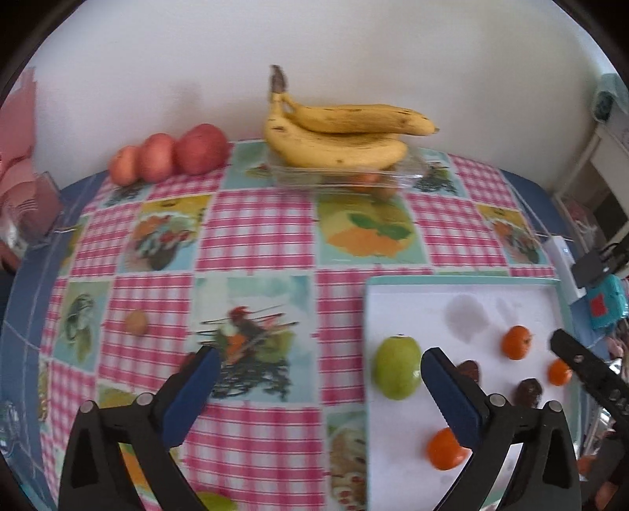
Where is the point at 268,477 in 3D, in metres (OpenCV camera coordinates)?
(-0.042, 0.167, 0.146)

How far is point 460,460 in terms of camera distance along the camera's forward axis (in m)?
0.125

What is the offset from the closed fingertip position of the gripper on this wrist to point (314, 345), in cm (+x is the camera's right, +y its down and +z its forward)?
(-0.3, 2.5, 7.2)

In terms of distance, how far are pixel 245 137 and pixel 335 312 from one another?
12.83 inches

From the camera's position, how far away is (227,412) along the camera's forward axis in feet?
0.559

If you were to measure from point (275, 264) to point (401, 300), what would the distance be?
12.5 cm

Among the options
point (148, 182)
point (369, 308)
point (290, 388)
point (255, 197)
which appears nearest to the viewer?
point (290, 388)

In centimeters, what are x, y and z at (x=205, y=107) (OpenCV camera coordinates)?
(-18.2, -27.2, 28.4)

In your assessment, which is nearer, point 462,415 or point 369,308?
point 462,415

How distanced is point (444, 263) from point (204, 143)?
1.103ft

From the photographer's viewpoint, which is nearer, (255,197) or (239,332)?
(239,332)

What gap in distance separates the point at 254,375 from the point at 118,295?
0.191 meters

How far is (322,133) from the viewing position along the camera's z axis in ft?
0.826

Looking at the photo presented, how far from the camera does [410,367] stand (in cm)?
15.9

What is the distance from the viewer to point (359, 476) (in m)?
0.149

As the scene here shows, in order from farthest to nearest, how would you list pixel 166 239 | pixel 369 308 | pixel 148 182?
pixel 148 182
pixel 166 239
pixel 369 308

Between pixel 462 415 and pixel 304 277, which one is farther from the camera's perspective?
pixel 304 277

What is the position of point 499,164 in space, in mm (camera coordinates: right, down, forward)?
(384, -237, 363)

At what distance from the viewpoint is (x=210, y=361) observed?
0.094 m

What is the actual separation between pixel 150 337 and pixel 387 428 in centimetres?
23.5

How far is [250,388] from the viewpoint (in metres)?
0.182

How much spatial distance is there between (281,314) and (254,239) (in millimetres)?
86

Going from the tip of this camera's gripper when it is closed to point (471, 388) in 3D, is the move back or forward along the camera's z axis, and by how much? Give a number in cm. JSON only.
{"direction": "back", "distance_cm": 6.1}

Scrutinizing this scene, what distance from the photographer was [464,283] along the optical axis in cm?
21.0

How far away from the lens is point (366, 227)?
257 millimetres

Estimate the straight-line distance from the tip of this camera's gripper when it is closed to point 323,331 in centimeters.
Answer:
7.9

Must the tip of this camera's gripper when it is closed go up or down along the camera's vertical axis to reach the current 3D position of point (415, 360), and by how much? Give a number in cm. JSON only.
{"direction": "down", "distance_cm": 2.7}
